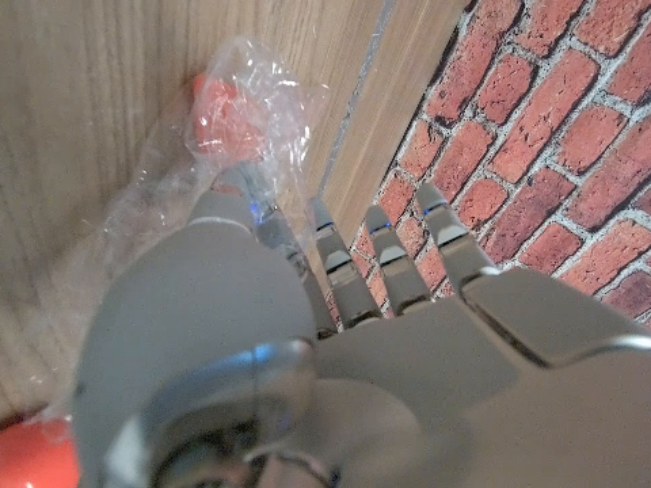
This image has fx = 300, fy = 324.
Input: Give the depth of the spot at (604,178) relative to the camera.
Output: That's 441 mm.
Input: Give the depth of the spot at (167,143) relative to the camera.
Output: That's 157 mm.
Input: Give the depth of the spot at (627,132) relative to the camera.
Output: That's 415 mm.
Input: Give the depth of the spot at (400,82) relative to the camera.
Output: That's 412 mm.
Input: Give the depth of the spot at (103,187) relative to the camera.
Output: That's 156 mm.
